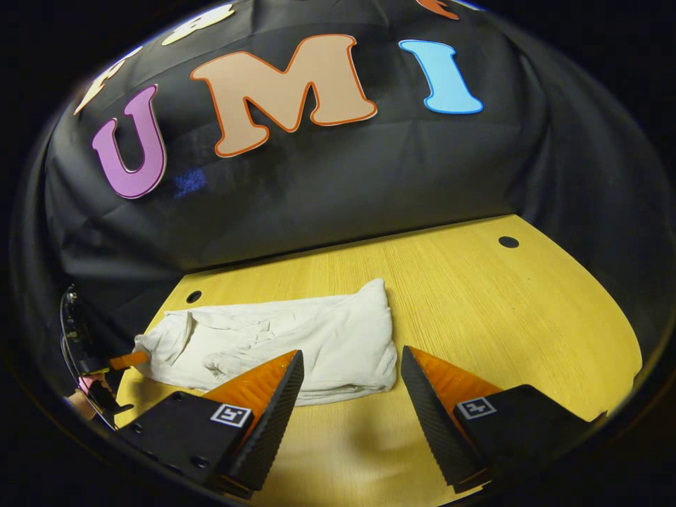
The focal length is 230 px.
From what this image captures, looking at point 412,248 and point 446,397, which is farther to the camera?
point 412,248

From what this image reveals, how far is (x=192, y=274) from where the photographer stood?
717mm

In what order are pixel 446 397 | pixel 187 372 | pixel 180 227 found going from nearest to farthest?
pixel 446 397 → pixel 187 372 → pixel 180 227

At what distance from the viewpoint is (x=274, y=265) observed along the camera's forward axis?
2.089 ft

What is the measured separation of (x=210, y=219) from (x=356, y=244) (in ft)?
1.34

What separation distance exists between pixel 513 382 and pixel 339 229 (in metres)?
0.53

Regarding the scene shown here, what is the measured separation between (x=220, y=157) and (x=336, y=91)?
11.89 inches

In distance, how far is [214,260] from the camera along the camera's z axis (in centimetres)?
61.2

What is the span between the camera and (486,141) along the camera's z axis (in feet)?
1.36

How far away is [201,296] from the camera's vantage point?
581 mm

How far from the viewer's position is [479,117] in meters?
0.38

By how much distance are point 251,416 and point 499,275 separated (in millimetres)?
487

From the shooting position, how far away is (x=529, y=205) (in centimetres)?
52.4

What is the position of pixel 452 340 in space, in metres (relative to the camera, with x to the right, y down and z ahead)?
(0.178, 0.154, 0.296)

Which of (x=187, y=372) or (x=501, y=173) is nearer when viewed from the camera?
(x=187, y=372)

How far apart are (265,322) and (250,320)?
4.5 centimetres

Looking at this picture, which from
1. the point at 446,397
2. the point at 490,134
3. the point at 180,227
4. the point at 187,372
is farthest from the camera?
the point at 180,227

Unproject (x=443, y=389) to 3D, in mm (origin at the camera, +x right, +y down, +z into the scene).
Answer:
(52, 76, 83)

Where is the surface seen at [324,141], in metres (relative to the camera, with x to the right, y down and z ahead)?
(-0.032, -0.279, 0.437)

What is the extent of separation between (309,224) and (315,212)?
1.56 inches

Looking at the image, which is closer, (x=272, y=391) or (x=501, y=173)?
(x=272, y=391)

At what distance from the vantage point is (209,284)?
62.8cm

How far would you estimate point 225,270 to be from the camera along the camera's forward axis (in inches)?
26.81
